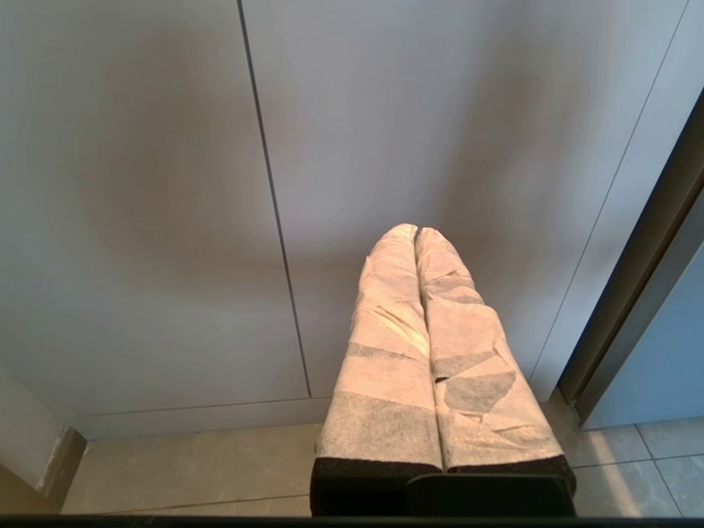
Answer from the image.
1. The spot at (181, 50) or the spot at (260, 348), farther from camera?
spot at (260, 348)
2. The spot at (130, 372) or the spot at (514, 198), farther from camera?
spot at (130, 372)
3. The spot at (188, 392) or the spot at (100, 138), farther from camera?
spot at (188, 392)
4. Determine the distance from the spot at (188, 392) to the spot at (42, 191). Report lengths in centimeters. Roughly is fine. Leave out the unit.
47
5. Could you estimate how far the spot at (42, 191) is from the camera (centimeters)? Roughly is fine. Leave out the unit.
56
